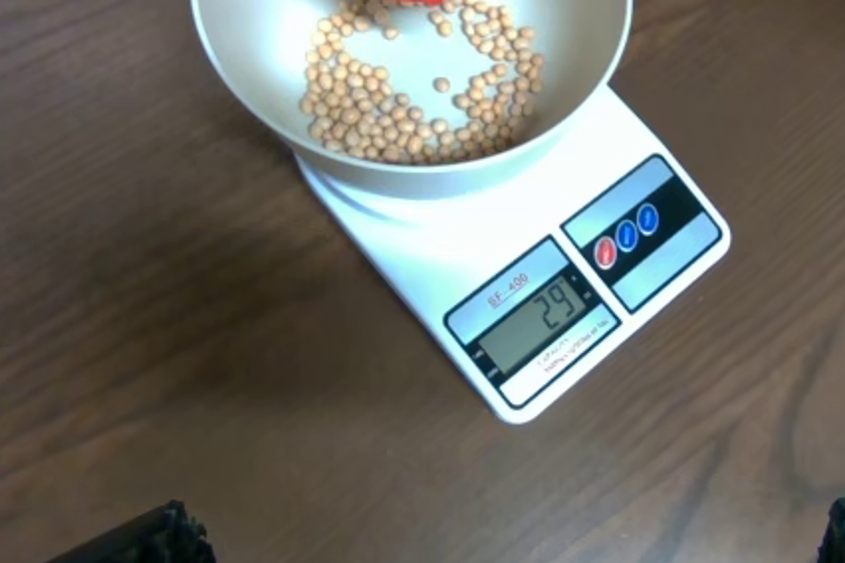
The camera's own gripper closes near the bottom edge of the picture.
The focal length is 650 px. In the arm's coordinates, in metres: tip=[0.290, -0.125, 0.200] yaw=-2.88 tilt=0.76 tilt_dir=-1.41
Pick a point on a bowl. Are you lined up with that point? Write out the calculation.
Bowl: at (260, 4)
Where the gripper would land, going straight down: (473, 530)
Offset right in the image: about -0.098 m
Offset up in the image: about 0.211 m
Image right, in the arm's axes = (cos(yaw), sin(yaw)) = (cos(-2.88), sin(-2.88)) = (-0.966, -0.259)
Image up, in the arm's axes = (-sin(yaw), cos(yaw)) = (0.259, -0.966)
Move = offset right * image right + offset up * image up = -0.098 * (-0.966, -0.259) + 0.211 * (0.259, -0.966) = (0.149, -0.178) m
Target = tip + move = (0.290, -0.125) + (0.149, -0.178) = (0.439, -0.303) m
Distance to move = sqrt(0.149^2 + (-0.178)^2) = 0.232 m
Lined up (within 0.02 m)? 0.232 >= 0.02, so no
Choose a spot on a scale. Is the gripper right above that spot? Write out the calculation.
Scale: at (538, 264)
Where the gripper would land, going straight down: (473, 530)
Offset right in the image: about 0.027 m
Offset up in the image: about 0.120 m
Image right, in the arm's axes = (cos(yaw), sin(yaw)) = (cos(-2.88), sin(-2.88)) = (-0.966, -0.259)
Image up, in the arm's axes = (-sin(yaw), cos(yaw)) = (0.259, -0.966)
Move = offset right * image right + offset up * image up = 0.027 * (-0.966, -0.259) + 0.120 * (0.259, -0.966) = (0.005, -0.123) m
Target = tip + move = (0.290, -0.125) + (0.005, -0.123) = (0.295, -0.248) m
Distance to move = sqrt(0.005^2 + (-0.123)^2) = 0.123 m
Lined up (within 0.02 m)? 0.123 >= 0.02, so no
